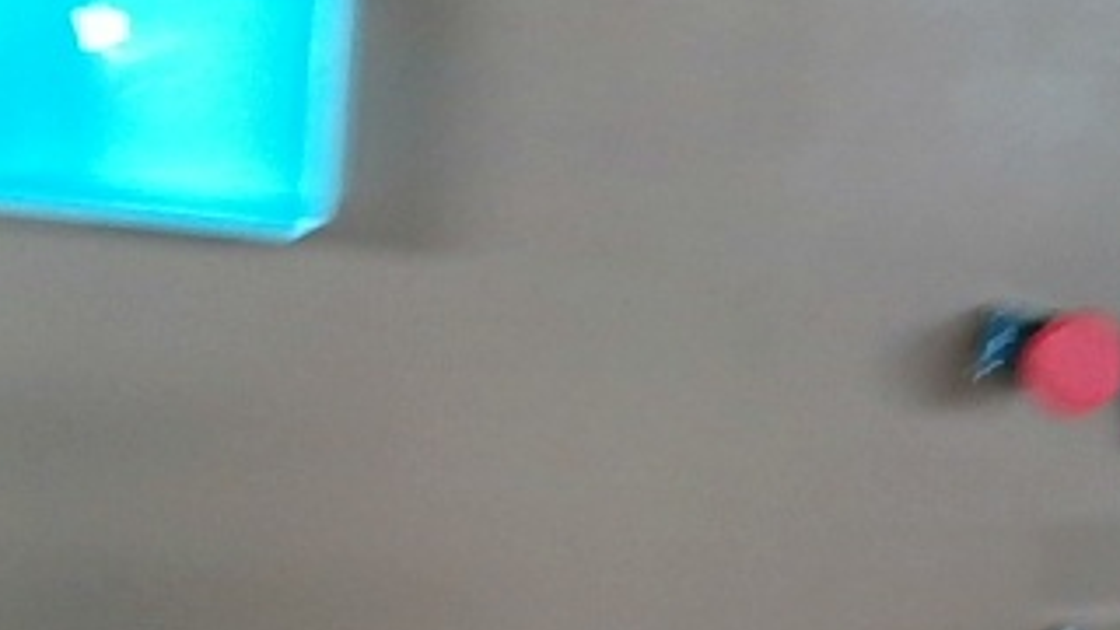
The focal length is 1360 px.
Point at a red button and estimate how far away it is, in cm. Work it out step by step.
Pixel: (1076, 362)
Edges: (1076, 316), (1076, 414)
Apparent size = 414 - 316 = 98 px
Physical size ~ 4.0 cm
Distance = focal length * physical size / apparent size = 1360 * 4.0 / 98 = 55.5 cm
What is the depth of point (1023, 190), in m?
0.584
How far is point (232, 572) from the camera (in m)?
0.595
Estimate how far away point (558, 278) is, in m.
0.581
